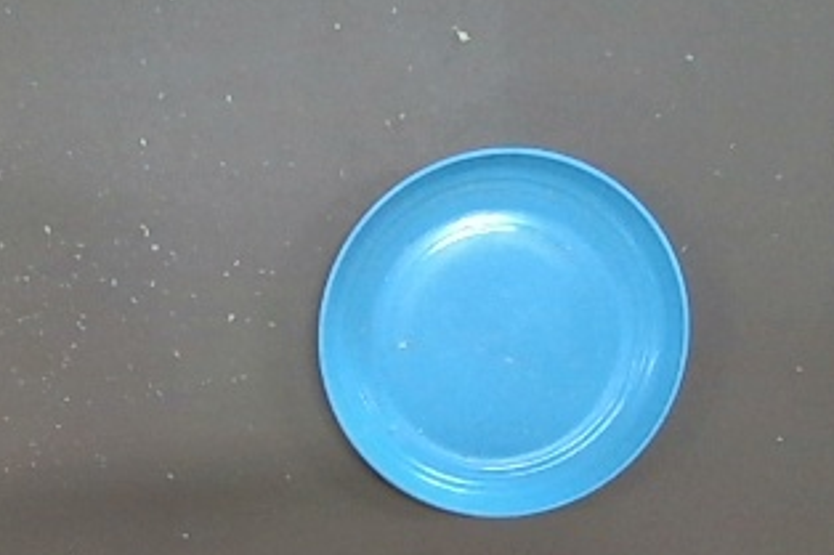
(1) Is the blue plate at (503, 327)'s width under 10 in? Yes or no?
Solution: yes
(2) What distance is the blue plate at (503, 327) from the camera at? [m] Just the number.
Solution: 0.566
